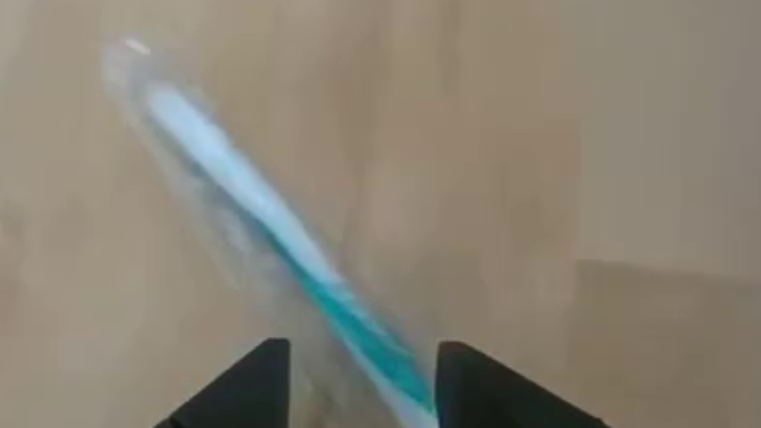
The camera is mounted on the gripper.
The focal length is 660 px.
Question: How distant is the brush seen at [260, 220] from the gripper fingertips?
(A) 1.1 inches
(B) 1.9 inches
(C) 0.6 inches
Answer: B

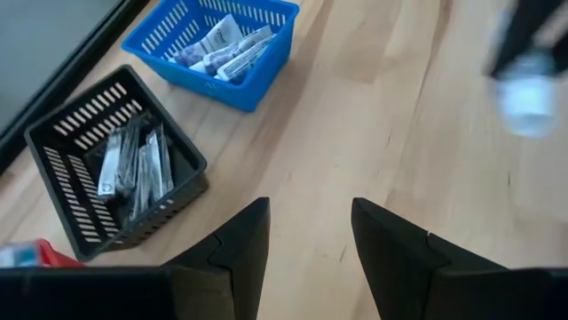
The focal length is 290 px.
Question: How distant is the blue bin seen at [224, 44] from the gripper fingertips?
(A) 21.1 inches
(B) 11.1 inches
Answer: B

